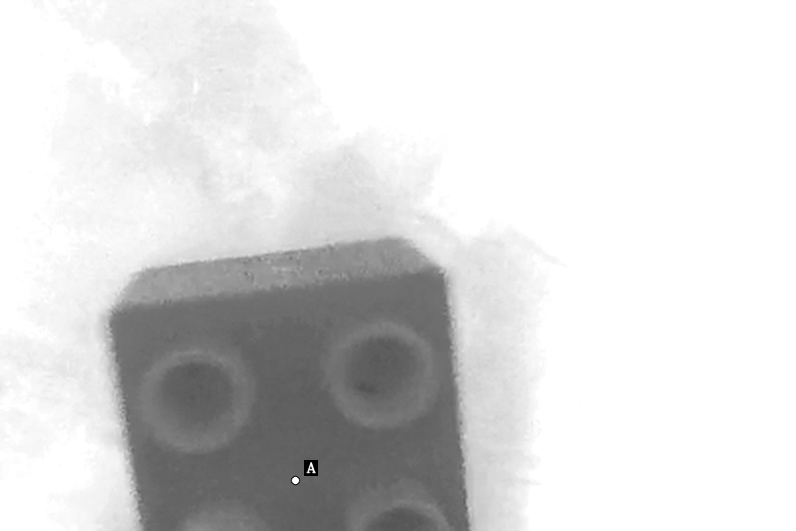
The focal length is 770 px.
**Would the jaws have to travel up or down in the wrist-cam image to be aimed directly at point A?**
up

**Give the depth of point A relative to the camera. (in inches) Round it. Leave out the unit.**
3

